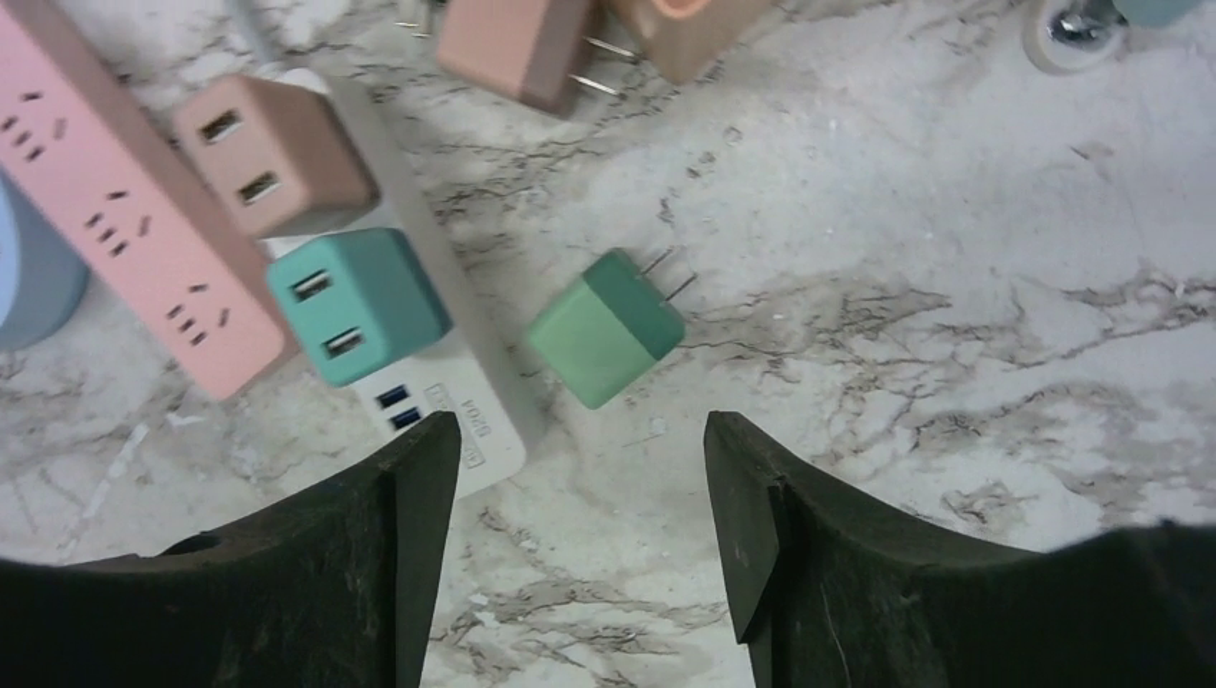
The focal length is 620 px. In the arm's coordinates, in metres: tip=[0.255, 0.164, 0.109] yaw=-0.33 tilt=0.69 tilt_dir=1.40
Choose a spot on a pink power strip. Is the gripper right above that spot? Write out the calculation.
Pink power strip: pixel (136, 230)
Going straight down, the gripper lands at: (617, 359)
Error right in the picture ≈ -0.174 m
Error up in the picture ≈ 0.046 m
Picture right, in the arm's axes = (cos(yaw), sin(yaw)) = (cos(-0.33), sin(-0.33)) = (0.946, -0.324)
Picture up, in the arm's axes = (-sin(yaw), cos(yaw)) = (0.324, 0.946)
Move = error right * picture right + error up * picture up = -0.174 * (0.946, -0.324) + 0.046 * (0.324, 0.946) = (-0.150, 0.100) m
Goal = tip + move = (0.255, 0.164) + (-0.150, 0.100) = (0.105, 0.264) m
Distance to move = sqrt((-0.150)^2 + 0.100^2) = 0.180 m
Lined up (within 0.02 m)? 0.180 >= 0.02, so no
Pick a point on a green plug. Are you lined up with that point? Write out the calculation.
Green plug: pixel (607, 327)
Going straight down, the gripper lands at: (617, 359)
Error right in the picture ≈ -0.003 m
Error up in the picture ≈ 0.012 m
Picture right, in the arm's axes = (cos(yaw), sin(yaw)) = (cos(-0.33), sin(-0.33)) = (0.946, -0.324)
Picture up, in the arm's axes = (-sin(yaw), cos(yaw)) = (0.324, 0.946)
Move = error right * picture right + error up * picture up = -0.003 * (0.946, -0.324) + 0.012 * (0.324, 0.946) = (0.001, 0.012) m
Goal = tip + move = (0.255, 0.164) + (0.001, 0.012) = (0.256, 0.176) m
Distance to move = sqrt(0.001^2 + 0.012^2) = 0.012 m
Lined up (within 0.02 m)? 0.012 < 0.02, so yes
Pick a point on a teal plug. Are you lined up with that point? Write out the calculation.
Teal plug: pixel (356, 304)
Going straight down, the gripper lands at: (617, 359)
Error right in the picture ≈ -0.066 m
Error up in the picture ≈ 0.026 m
Picture right, in the arm's axes = (cos(yaw), sin(yaw)) = (cos(-0.33), sin(-0.33)) = (0.946, -0.324)
Picture up, in the arm's axes = (-sin(yaw), cos(yaw)) = (0.324, 0.946)
Move = error right * picture right + error up * picture up = -0.066 * (0.946, -0.324) + 0.026 * (0.324, 0.946) = (-0.054, 0.046) m
Goal = tip + move = (0.255, 0.164) + (-0.054, 0.046) = (0.201, 0.210) m
Distance to move = sqrt((-0.054)^2 + 0.046^2) = 0.071 m
Lined up (within 0.02 m)? 0.071 >= 0.02, so no
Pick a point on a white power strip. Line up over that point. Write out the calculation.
White power strip: pixel (481, 414)
Going straight down, the gripper lands at: (617, 359)
Error right in the picture ≈ -0.049 m
Error up in the picture ≈ -0.021 m
Picture right, in the arm's axes = (cos(yaw), sin(yaw)) = (cos(-0.33), sin(-0.33)) = (0.946, -0.324)
Picture up, in the arm's axes = (-sin(yaw), cos(yaw)) = (0.324, 0.946)
Move = error right * picture right + error up * picture up = -0.049 * (0.946, -0.324) + (-0.021) * (0.324, 0.946) = (-0.053, -0.004) m
Goal = tip + move = (0.255, 0.164) + (-0.053, -0.004) = (0.202, 0.160) m
Distance to move = sqrt((-0.053)^2 + (-0.004)^2) = 0.053 m
Lined up to begin with (within 0.02 m)? 0.053 >= 0.02, so no
